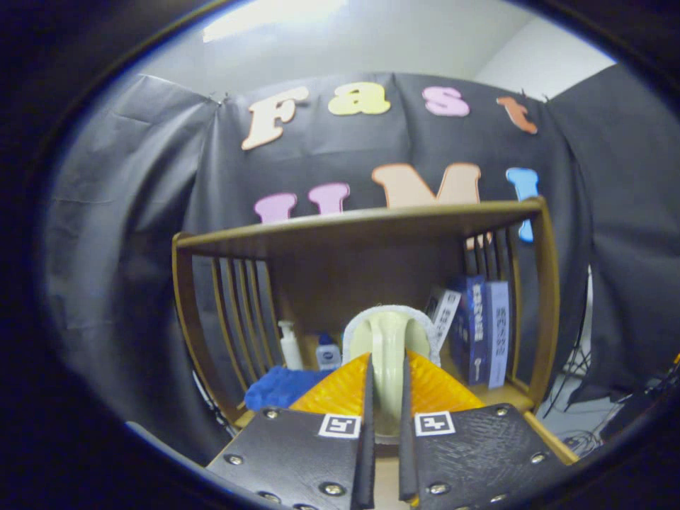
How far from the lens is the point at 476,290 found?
34.9cm

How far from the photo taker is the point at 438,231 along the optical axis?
39.6cm

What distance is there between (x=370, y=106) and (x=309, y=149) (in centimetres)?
31.6

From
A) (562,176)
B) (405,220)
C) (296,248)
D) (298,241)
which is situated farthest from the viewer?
(562,176)

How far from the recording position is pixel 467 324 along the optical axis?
36.5 centimetres

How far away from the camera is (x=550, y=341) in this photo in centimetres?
20.1

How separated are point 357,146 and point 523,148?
0.65 meters

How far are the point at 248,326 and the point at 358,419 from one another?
46.8cm

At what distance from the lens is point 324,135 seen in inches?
27.67

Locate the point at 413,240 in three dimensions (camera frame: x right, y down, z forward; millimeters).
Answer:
(168, -40, 516)

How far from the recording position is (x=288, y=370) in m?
0.48

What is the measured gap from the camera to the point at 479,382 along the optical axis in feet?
1.07

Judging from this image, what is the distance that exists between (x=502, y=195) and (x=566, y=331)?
27.14 inches

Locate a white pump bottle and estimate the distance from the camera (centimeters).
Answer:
(290, 346), 52.2 centimeters

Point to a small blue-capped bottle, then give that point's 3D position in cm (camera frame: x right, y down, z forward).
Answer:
(328, 352), at (-3.8, 26.7, 51.8)

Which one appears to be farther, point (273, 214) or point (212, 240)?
point (273, 214)

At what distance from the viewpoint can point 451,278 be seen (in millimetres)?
441

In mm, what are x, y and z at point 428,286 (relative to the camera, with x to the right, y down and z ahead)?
(228, 94, 565)

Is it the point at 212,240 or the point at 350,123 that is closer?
the point at 212,240

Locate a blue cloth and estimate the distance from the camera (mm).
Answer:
(282, 387), 378 mm
